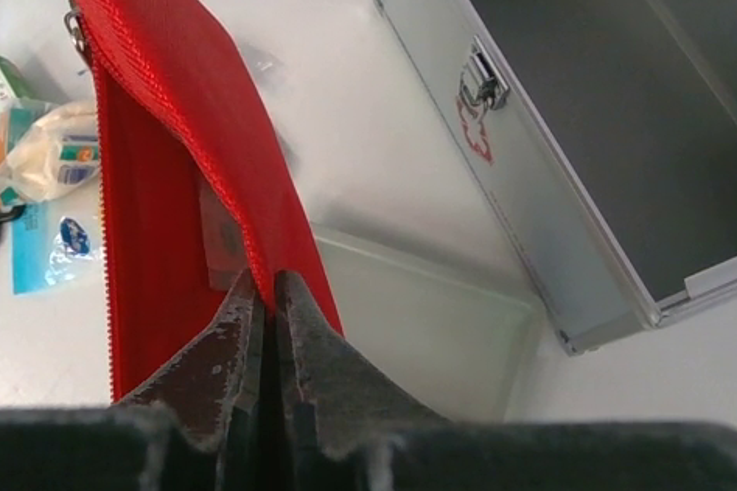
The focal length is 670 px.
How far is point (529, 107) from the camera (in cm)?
27.7
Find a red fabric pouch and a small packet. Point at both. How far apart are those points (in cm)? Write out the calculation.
Red fabric pouch: at (187, 139), depth ~ 13.0 cm
Small packet: at (59, 227), depth ~ 40.5 cm
Offset across the image ~ 11.8 cm
Depth offset = 40.5 - 13.0 = 27.5 cm
Total distance = sqrt(offset across the image**2 + depth offset**2) = sqrt(11.8**2 + 27.5**2) = 29.9 cm
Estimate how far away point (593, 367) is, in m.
0.353
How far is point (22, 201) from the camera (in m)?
0.412
